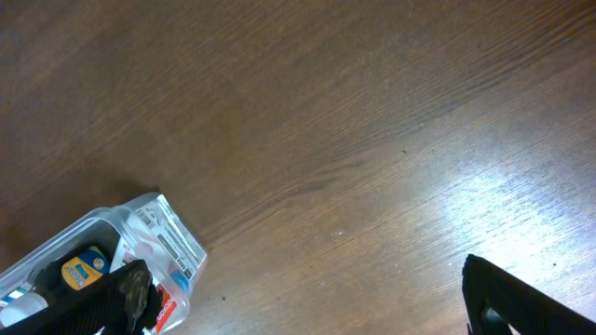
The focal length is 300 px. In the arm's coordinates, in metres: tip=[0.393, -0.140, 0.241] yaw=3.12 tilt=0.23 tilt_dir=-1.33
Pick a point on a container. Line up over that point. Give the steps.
Container: at (137, 229)
Spot straight below the gripper: (310, 152)
Offset right in the image ≈ -0.157 m
Offset up in the image ≈ -0.059 m
Image right, in the arm's axes = (cos(yaw), sin(yaw)) = (cos(3.12), sin(3.12)) = (-1.000, 0.022)
Image up, in the arm's axes = (-sin(yaw), cos(yaw)) = (-0.022, -1.000)
Move = offset right · image right + offset up · image up = -0.157 · (-1.000, 0.022) + (-0.059) · (-0.022, -1.000) = (0.158, 0.056) m
New position = tip + move = (0.393, -0.140) + (0.158, 0.056) = (0.551, -0.084) m
Distance to move = √(0.158² + 0.056²) = 0.168 m
Lined up before the move (within 0.02 m)? 0.168 ≥ 0.02, so no
